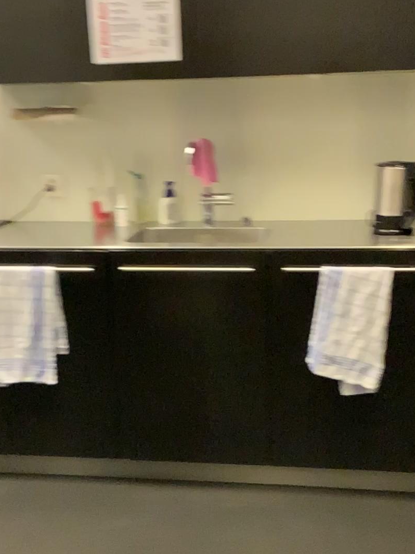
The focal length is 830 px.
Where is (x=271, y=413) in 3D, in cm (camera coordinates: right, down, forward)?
(22, 48, 288)

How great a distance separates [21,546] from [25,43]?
1.71 meters

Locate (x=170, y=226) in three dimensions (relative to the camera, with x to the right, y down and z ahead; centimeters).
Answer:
(-15, -19, 325)

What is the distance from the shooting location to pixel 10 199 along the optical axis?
136 inches

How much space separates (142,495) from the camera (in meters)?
2.94

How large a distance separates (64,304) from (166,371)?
421 millimetres

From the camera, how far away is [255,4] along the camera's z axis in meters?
2.84

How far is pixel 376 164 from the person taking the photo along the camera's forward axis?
3.14 m

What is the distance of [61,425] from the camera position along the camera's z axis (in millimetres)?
2999

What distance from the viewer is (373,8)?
2791 millimetres

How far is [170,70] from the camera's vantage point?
2919 mm

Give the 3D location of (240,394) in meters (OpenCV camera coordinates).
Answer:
(0.11, 0.41, 2.88)

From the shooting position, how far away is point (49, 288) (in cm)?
285

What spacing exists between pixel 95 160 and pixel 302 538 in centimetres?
168

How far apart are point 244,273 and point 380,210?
539 mm

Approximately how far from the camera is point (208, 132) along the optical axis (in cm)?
330
